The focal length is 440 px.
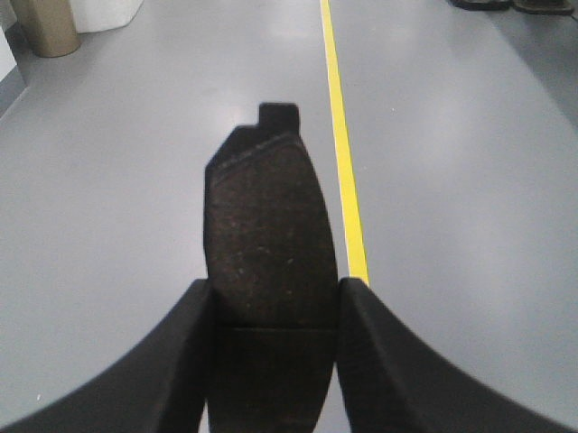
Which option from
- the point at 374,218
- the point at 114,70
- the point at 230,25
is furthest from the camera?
the point at 230,25

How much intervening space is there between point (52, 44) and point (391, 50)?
1.729m

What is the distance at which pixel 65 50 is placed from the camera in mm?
2282

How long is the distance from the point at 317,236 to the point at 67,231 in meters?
1.480

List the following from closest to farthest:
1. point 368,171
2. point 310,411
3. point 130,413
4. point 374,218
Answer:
1. point 130,413
2. point 310,411
3. point 374,218
4. point 368,171

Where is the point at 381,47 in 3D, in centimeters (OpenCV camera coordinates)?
(54.6, -80.2, 241.6)

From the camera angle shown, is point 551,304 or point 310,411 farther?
point 551,304

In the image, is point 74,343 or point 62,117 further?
point 62,117

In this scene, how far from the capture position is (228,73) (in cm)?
217.3

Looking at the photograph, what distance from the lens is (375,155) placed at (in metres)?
1.742

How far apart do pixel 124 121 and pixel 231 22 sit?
1079mm

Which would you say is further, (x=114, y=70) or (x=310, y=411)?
(x=114, y=70)

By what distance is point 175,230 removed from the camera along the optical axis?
143.4 cm

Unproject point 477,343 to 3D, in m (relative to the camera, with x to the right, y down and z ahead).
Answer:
(0.514, 0.385, 1.173)

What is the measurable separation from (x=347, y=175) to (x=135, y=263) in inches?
31.47

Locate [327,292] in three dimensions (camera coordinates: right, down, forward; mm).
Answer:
(14, 28, 128)

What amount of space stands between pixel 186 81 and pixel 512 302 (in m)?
1.622

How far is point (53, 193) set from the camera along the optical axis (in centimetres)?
156.2

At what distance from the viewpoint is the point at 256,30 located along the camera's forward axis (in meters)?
2.536

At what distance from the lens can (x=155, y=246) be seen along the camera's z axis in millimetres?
1387

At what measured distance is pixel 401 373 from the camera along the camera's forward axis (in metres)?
0.082

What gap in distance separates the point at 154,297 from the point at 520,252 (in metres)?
1.111

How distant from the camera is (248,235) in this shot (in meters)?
0.124
